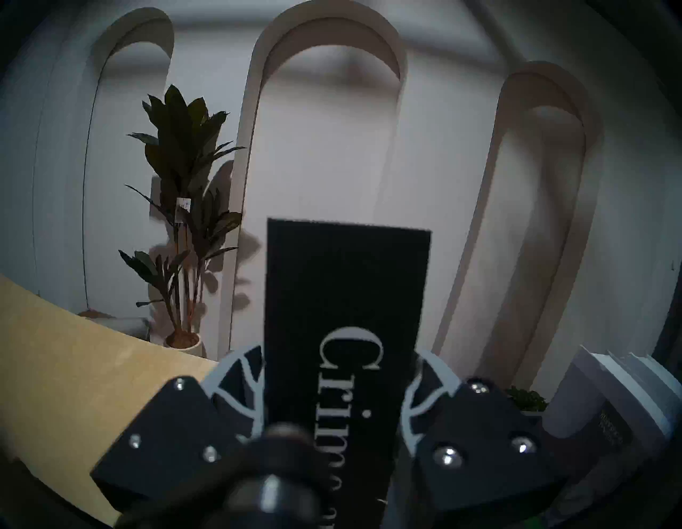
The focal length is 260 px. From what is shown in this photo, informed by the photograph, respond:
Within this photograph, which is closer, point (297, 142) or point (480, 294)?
point (297, 142)

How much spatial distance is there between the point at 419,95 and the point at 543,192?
99.0 centimetres

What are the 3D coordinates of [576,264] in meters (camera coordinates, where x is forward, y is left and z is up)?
(1.347, -1.471, -0.009)

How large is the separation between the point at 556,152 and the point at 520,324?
1144 mm

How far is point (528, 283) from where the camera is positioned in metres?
1.560

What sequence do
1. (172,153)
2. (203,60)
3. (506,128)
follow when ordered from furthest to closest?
(506,128) > (203,60) > (172,153)

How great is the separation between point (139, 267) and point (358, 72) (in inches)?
61.99

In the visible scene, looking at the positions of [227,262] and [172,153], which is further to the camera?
[227,262]

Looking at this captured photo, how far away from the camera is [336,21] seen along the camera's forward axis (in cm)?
128.0

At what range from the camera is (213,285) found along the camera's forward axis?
4.864 feet

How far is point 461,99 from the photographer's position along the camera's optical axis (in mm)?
1181

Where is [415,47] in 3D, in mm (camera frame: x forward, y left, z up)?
(1134, -405, 1074)

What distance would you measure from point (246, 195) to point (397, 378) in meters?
1.635

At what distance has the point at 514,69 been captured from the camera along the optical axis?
1122 millimetres

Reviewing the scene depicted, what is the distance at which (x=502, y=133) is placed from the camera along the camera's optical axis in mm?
1375

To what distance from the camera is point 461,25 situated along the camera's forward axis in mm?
1084

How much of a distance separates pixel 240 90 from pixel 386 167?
33.72 inches

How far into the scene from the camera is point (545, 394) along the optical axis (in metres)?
1.504

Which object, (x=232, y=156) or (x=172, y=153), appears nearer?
(x=172, y=153)

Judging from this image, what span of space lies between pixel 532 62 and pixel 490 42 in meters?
0.277

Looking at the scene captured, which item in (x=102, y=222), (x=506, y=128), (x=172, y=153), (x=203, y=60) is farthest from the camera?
(x=102, y=222)

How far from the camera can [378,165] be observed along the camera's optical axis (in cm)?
145.6

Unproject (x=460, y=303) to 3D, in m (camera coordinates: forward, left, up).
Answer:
(1.613, -0.811, -0.259)
